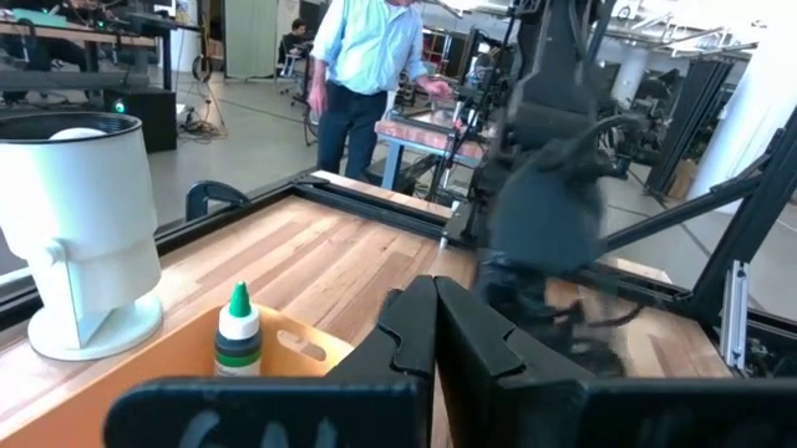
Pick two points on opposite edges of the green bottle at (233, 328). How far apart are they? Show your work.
Actual size: about 2.8 cm
Opposite edges: (218, 328), (259, 328)
Size in the image = 259 - 218 = 41 px
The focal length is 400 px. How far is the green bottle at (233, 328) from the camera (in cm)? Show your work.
Distance = focal length * actual size / size in the image = 400 * 2.8 / 41 = 27.3 cm
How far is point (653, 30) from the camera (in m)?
4.170
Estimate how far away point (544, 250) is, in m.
0.235
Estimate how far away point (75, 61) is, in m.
2.990
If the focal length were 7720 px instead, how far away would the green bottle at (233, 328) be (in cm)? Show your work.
Distance = focal length * actual size / size in the image = 7720 * 2.8 / 41 = 527.2 cm
